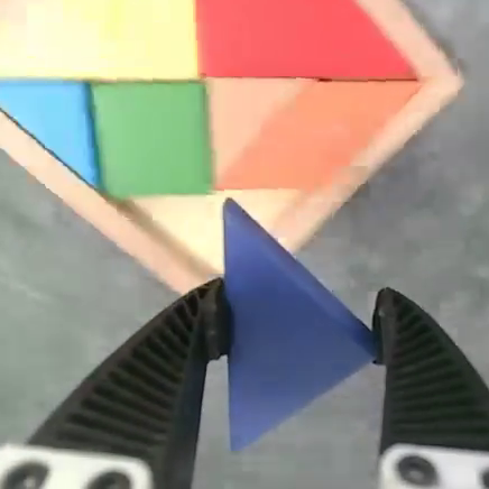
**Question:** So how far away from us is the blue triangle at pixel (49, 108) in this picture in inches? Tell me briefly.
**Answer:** Looking through the camera, the blue triangle at pixel (49, 108) is about 6.2 inches away.

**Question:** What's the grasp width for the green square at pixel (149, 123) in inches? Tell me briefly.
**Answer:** Edge to edge, the green square at pixel (149, 123) spans 1.4 inches.

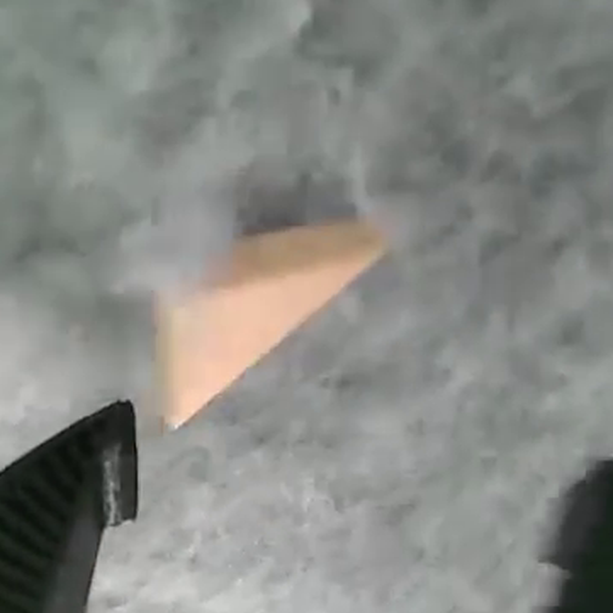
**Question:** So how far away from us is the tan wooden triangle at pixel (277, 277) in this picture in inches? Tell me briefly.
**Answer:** Looking through the camera, the tan wooden triangle at pixel (277, 277) is about 4.7 inches away.

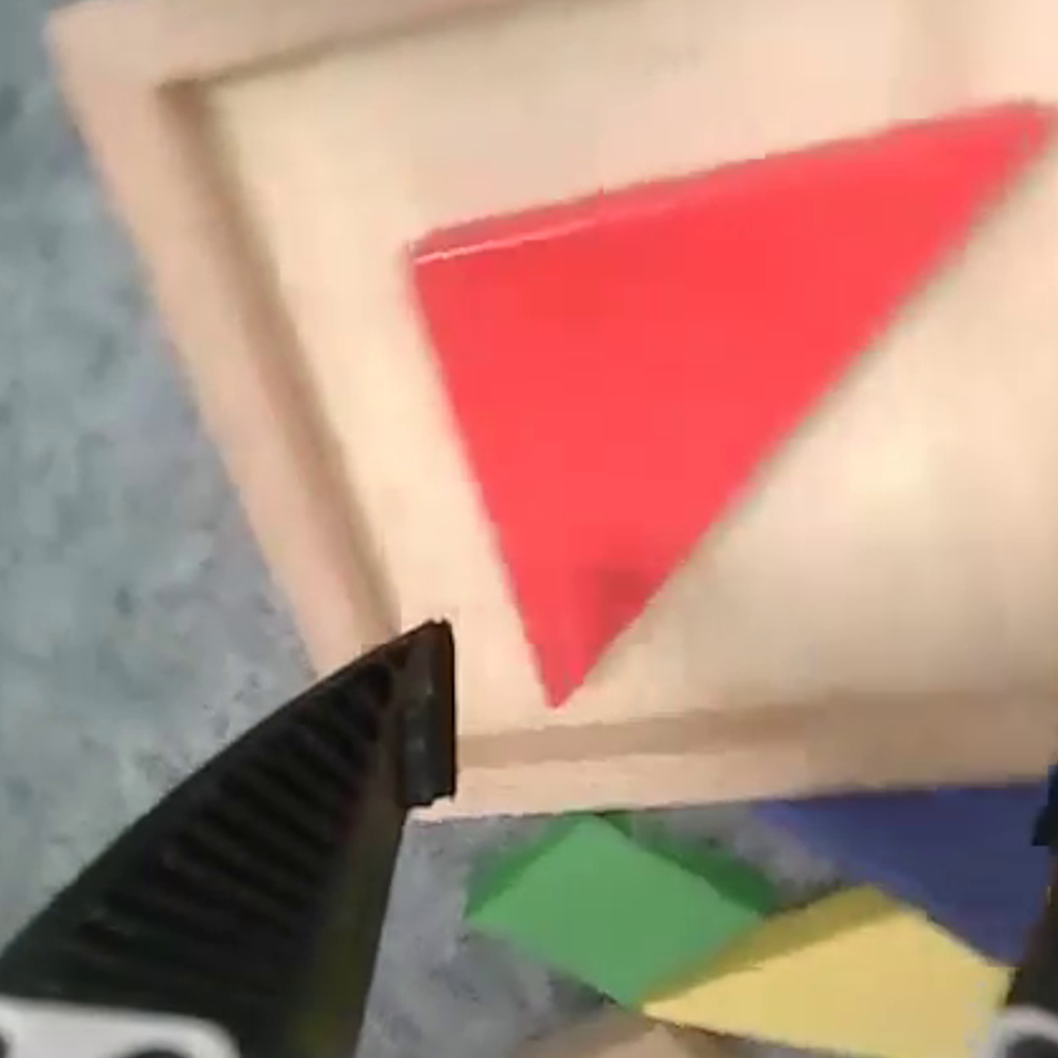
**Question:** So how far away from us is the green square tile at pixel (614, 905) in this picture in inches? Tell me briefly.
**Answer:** Looking through the camera, the green square tile at pixel (614, 905) is about 7.4 inches away.

